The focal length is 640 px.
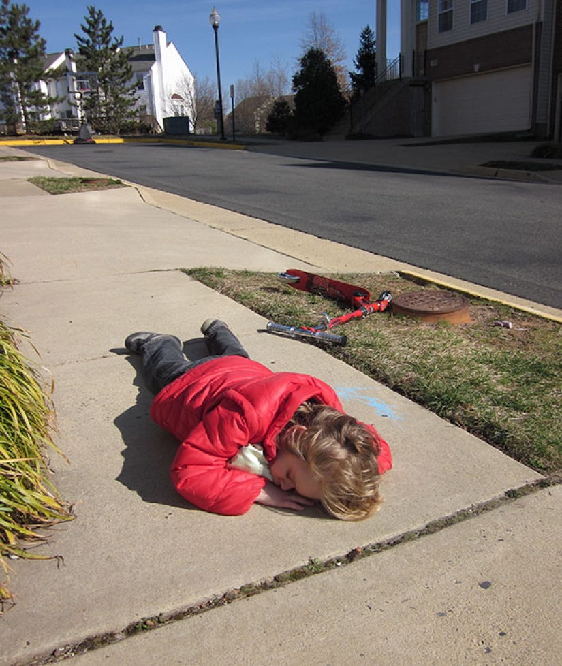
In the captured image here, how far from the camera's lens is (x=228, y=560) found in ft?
6.93

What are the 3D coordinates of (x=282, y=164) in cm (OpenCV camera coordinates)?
(4, -454, 1714)

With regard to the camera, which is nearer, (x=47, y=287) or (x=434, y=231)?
(x=47, y=287)

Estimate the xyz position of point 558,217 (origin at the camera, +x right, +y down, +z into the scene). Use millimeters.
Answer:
(3789, -1578, 8703)

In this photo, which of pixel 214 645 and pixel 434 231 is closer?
pixel 214 645

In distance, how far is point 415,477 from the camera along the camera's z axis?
8.45 ft

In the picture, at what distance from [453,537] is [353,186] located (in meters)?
10.7

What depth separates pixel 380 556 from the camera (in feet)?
7.02

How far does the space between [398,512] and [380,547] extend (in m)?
0.21

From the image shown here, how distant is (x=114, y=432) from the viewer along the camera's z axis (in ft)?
9.59

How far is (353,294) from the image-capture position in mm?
4578

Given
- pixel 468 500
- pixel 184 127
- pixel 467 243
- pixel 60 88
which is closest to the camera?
pixel 468 500

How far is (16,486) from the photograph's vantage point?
2.14 m

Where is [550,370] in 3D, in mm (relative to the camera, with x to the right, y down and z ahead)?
(1471, 202, 3473)

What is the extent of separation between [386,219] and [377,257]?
243 centimetres

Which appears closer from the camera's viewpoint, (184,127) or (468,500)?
(468,500)

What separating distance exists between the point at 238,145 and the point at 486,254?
20.2 meters

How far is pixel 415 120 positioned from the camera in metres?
28.7

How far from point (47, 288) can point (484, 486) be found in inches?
152

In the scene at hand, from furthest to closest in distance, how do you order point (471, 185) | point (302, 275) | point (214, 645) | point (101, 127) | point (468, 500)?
point (101, 127) → point (471, 185) → point (302, 275) → point (468, 500) → point (214, 645)

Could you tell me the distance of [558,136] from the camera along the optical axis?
2030cm

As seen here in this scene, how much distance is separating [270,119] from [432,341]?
31.5m

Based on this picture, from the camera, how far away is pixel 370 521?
233cm
